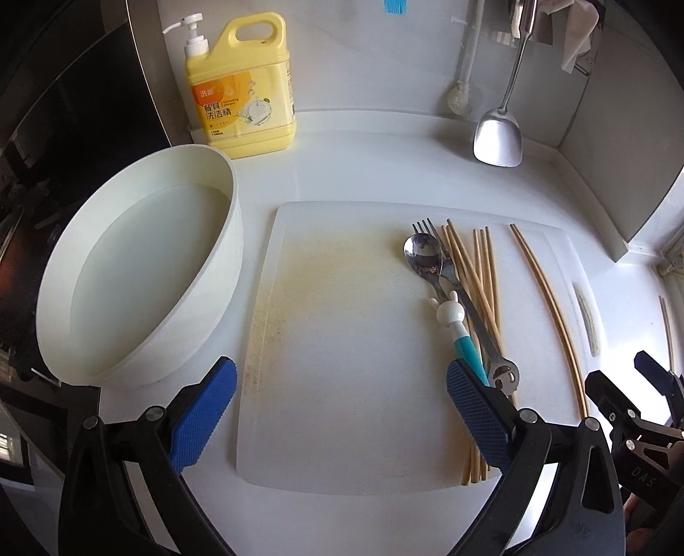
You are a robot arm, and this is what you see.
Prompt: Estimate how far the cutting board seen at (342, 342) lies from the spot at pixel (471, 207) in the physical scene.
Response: 0.234m

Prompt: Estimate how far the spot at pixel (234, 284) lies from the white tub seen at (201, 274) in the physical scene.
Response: 0.065m

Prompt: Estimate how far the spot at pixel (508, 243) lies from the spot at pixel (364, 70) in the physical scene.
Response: 0.321m

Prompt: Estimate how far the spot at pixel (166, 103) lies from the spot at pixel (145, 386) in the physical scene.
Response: 0.395m

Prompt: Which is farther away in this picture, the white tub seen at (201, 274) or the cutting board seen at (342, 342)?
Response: the cutting board

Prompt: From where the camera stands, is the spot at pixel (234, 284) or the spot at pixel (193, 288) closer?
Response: the spot at pixel (193, 288)

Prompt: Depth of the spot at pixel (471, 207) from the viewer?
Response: 0.289m

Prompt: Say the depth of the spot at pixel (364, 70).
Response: 0.297m

